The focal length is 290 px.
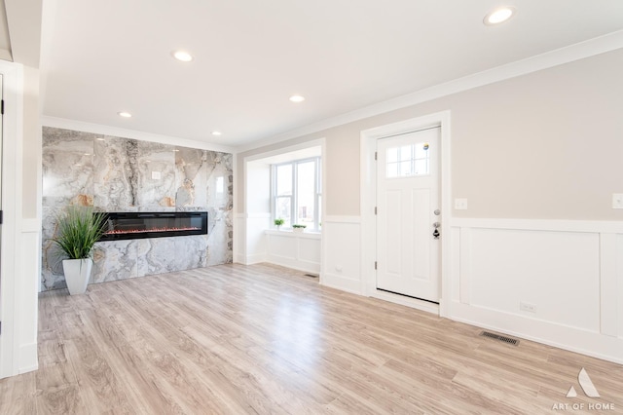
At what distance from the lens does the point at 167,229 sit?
5176 mm

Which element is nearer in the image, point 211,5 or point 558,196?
point 211,5

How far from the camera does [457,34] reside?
2.15 m

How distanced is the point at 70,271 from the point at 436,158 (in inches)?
192

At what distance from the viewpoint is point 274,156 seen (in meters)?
5.35

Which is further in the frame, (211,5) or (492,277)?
(492,277)

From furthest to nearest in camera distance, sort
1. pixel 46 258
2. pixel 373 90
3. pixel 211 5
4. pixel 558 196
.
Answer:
1. pixel 46 258
2. pixel 373 90
3. pixel 558 196
4. pixel 211 5

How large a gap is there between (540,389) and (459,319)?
3.61ft

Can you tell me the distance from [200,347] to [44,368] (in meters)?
1.05

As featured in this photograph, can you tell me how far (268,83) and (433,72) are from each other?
1.64 m

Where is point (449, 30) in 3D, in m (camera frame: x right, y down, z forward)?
(1.02, -1.30, 2.11)

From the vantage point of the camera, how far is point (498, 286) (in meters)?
2.69

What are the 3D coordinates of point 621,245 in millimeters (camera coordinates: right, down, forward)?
(2324, 288, 2143)

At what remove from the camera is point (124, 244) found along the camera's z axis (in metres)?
4.68

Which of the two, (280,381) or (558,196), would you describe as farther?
(558,196)

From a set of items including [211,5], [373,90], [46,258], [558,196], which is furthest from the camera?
[46,258]

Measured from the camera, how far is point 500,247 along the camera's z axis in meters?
2.69

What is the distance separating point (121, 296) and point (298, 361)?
9.47 ft

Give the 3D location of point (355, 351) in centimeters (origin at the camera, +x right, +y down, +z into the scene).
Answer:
(36, 116, 230)

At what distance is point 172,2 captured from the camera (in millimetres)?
1819

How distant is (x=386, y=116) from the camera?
3.56m

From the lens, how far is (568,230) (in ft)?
7.72

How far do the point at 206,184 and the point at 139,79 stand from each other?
9.74 feet
